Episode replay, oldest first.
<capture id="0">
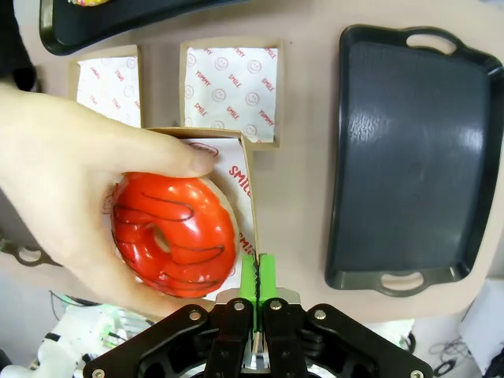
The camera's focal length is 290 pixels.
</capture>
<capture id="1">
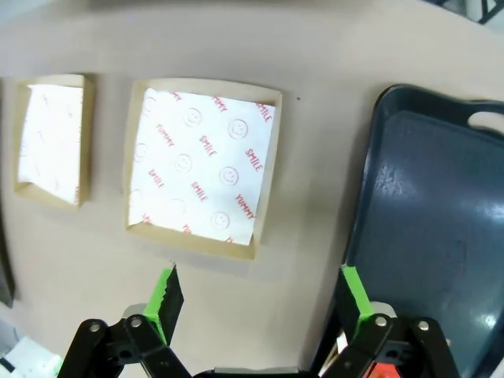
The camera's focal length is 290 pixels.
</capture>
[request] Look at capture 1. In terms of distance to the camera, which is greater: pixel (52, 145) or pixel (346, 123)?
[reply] Pixel (52, 145), it's more distant.
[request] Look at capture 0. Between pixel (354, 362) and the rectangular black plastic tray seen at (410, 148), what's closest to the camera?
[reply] Pixel (354, 362), I think.
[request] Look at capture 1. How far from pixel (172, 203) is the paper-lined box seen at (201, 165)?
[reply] I get 0.049m.
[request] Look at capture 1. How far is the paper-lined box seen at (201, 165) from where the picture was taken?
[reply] Roughly 0.262m from the viewpoint.
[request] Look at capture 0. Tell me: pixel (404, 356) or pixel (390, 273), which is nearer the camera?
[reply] Going with pixel (404, 356).
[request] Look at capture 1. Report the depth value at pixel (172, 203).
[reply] It's about 0.274m away.
